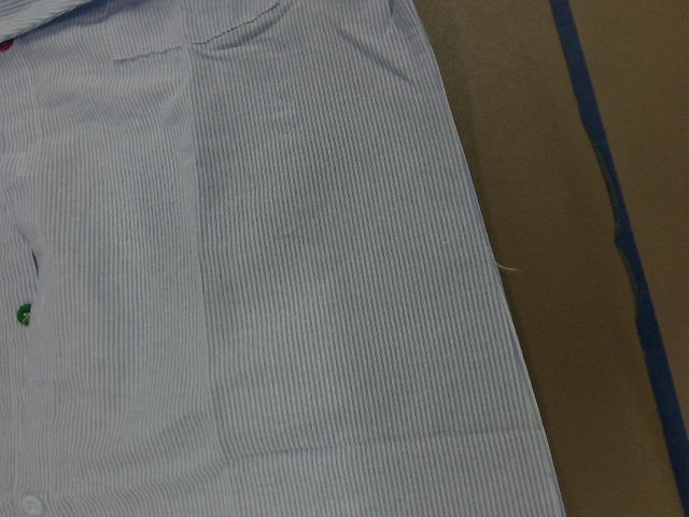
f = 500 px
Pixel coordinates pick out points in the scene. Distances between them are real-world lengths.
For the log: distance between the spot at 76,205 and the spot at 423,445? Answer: 24.1 cm
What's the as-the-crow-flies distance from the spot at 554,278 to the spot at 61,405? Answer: 27.8 cm
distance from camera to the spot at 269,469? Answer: 25.9 cm
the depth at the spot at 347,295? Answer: 26.4 cm
